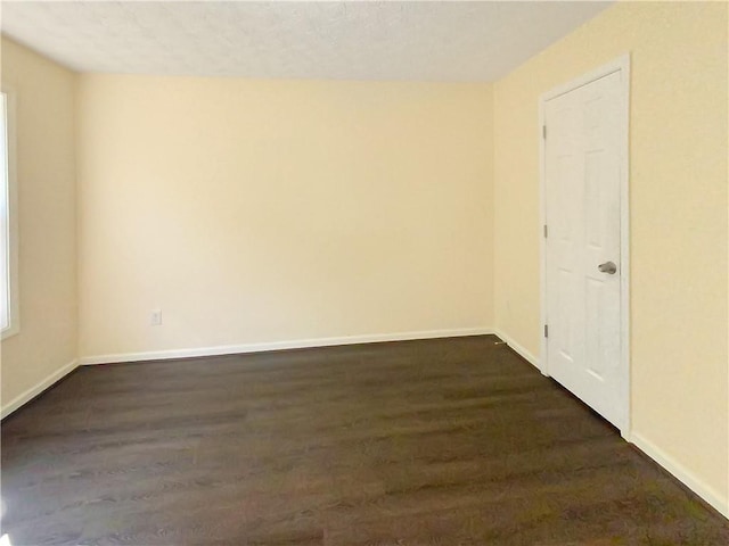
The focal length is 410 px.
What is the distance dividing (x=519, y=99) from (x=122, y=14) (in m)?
2.95

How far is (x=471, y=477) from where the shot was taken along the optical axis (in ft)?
6.56

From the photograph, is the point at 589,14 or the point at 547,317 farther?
the point at 547,317

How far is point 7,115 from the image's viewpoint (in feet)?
8.79

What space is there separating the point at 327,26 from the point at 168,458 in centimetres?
273

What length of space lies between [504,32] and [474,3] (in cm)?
50

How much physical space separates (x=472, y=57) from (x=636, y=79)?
137cm

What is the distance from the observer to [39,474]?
6.75ft

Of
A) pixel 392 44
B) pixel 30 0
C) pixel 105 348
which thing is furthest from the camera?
pixel 105 348

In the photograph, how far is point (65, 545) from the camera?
5.30 feet

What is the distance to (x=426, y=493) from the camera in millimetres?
1889

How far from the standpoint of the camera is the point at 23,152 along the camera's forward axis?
9.32 feet

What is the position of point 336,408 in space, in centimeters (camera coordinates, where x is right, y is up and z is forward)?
(-19, -90, 273)

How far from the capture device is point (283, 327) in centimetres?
391

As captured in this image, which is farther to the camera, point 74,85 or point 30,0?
point 74,85

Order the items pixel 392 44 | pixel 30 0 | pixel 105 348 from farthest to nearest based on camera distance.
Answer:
pixel 105 348 → pixel 392 44 → pixel 30 0

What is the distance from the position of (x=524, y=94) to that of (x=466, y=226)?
1.27 metres

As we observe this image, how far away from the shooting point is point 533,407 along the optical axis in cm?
269

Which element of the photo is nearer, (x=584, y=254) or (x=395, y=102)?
(x=584, y=254)

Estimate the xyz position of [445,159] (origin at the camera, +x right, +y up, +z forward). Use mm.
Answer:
(791, 1101, 3994)

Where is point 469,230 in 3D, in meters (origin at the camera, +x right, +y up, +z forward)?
(1.05, 0.43, 4.10)

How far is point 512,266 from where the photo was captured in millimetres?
3779

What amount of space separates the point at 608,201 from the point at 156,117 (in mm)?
3533
